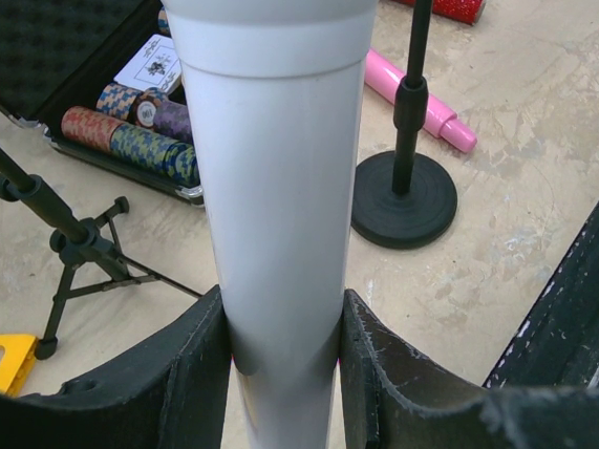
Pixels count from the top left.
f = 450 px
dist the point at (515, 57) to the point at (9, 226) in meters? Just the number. 0.602
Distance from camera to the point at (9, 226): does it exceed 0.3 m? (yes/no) Yes.
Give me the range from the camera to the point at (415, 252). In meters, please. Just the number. 0.419
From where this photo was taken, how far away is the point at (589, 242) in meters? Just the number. 0.404
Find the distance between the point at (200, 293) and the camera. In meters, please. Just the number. 0.419
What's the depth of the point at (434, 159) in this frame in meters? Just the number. 0.468
